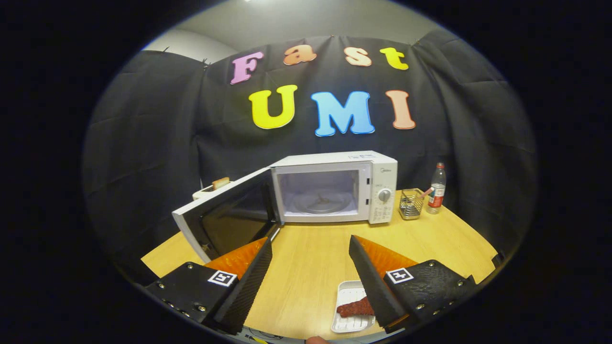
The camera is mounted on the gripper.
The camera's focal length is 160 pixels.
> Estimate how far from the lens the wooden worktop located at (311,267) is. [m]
0.312
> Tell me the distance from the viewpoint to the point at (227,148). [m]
0.882
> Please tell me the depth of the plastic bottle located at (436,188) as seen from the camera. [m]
0.425
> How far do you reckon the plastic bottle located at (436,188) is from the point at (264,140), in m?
0.898
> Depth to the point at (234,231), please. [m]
0.277
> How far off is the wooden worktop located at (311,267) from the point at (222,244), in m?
0.211
